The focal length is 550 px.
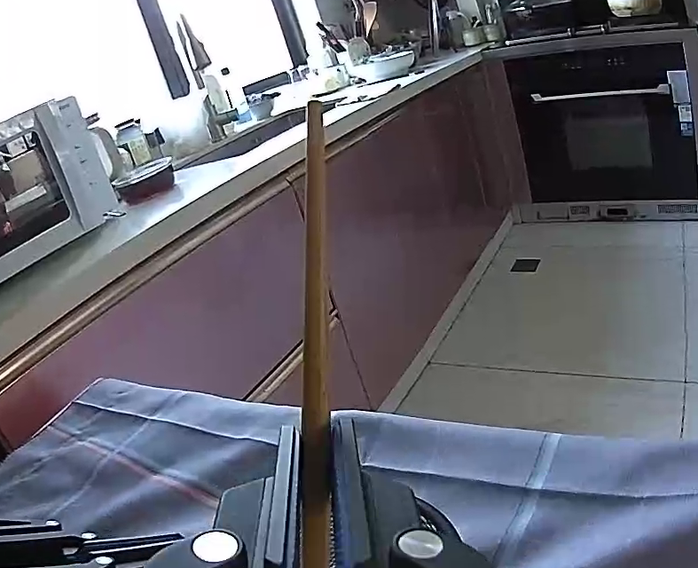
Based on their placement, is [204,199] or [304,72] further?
[304,72]

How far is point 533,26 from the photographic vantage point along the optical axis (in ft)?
6.596

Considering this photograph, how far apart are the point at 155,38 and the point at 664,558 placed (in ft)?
6.072

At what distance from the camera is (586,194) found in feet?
7.081

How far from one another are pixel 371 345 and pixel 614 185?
1400 mm

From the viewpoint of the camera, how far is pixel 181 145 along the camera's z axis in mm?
1484

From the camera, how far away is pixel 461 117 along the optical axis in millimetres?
1888

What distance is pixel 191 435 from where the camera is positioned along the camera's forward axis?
0.423 m

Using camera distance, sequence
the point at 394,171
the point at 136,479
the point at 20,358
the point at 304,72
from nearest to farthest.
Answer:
the point at 136,479, the point at 20,358, the point at 394,171, the point at 304,72

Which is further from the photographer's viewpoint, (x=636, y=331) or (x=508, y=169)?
(x=508, y=169)

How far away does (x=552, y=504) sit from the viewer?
0.895ft

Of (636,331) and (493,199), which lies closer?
(636,331)

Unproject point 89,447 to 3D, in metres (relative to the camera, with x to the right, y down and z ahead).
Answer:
(-0.237, 0.149, 0.442)

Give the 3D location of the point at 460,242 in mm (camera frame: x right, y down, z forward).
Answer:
(389, -144, 1868)

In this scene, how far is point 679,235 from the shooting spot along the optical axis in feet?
6.172

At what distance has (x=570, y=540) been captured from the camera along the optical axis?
24.9 cm

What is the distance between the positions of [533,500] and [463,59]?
1901 millimetres

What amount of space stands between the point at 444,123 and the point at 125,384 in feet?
4.946

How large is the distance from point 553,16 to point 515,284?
1.131 meters

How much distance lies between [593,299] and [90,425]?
5.371 feet

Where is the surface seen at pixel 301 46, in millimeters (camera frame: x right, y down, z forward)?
(-192, -1038, 2216)

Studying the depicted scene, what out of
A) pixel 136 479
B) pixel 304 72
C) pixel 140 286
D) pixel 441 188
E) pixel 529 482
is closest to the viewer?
pixel 529 482

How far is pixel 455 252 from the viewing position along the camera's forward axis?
182.2 cm
